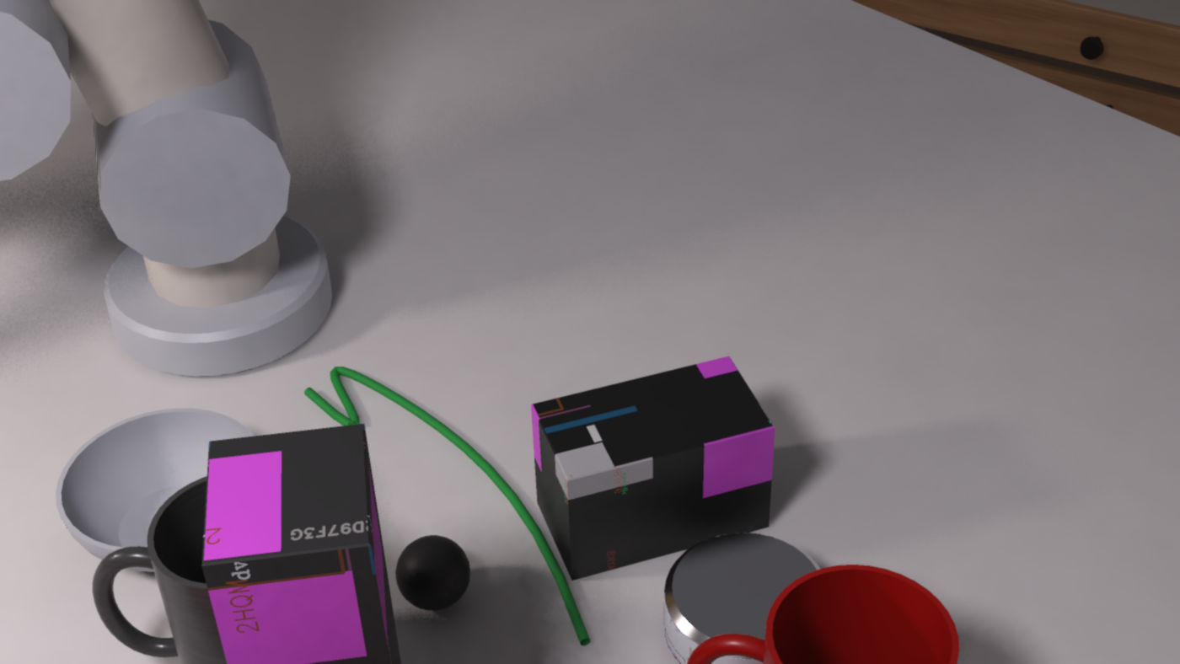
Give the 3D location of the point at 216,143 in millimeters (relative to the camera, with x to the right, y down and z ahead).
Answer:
(-215, -108, 936)

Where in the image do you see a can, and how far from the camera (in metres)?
(727, 590), 0.833 metres

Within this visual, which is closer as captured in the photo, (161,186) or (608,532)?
(608,532)

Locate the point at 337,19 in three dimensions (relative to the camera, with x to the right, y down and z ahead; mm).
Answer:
(-215, -265, 1386)

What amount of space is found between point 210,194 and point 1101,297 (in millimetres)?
571

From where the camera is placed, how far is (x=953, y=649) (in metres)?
0.711

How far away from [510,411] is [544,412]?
0.119 m

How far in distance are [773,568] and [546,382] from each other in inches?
9.04

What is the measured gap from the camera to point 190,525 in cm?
80.2

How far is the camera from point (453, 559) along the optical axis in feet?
2.805

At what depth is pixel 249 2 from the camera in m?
1.415

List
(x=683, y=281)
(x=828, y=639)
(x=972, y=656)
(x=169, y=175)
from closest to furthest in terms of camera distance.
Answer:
(x=828, y=639)
(x=972, y=656)
(x=169, y=175)
(x=683, y=281)

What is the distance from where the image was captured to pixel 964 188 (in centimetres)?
116.8

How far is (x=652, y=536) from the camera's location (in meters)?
0.886

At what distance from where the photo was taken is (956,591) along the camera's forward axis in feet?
2.869

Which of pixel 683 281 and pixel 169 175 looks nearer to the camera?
pixel 169 175

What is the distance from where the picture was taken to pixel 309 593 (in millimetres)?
635

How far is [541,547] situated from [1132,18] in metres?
1.307
